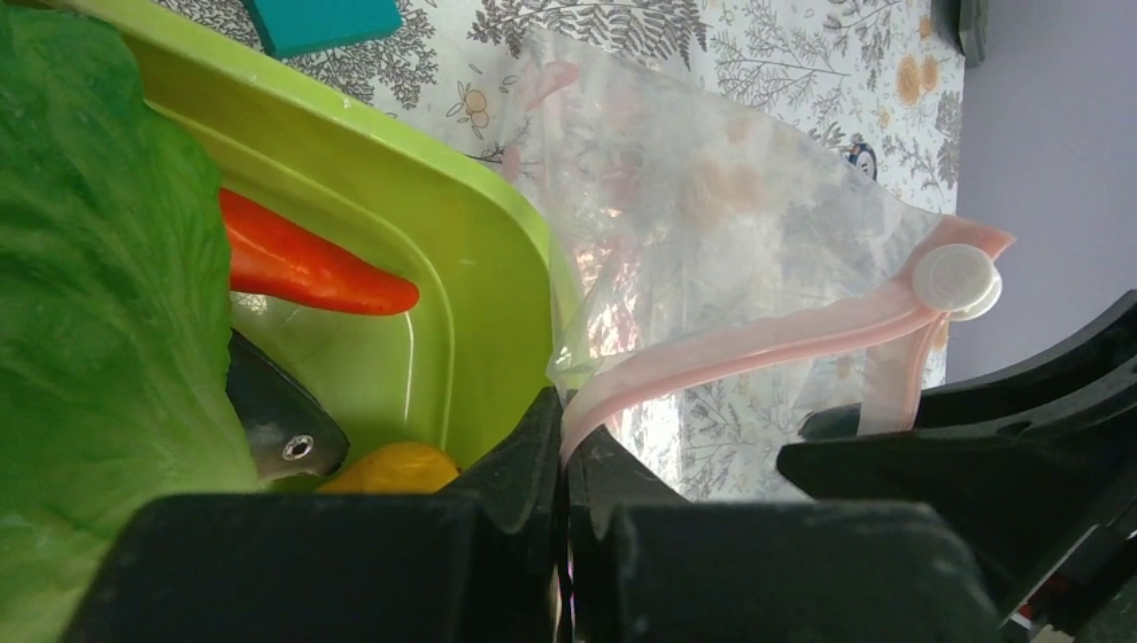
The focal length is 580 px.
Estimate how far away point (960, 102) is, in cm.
54.9
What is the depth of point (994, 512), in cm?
17.3
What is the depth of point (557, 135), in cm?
28.0
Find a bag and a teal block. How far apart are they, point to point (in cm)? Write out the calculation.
Bag: pixel (633, 180), depth ≈ 31.4 cm
Teal block: pixel (302, 26), depth ≈ 20.4 cm
Gap in the image plane ≈ 13.3 cm
Depth gap = 31.4 - 20.4 = 11.0 cm
Straight-line distance = √(gap in the image plane² + depth gap²) = √(13.3² + 11.0²) = 17.3 cm
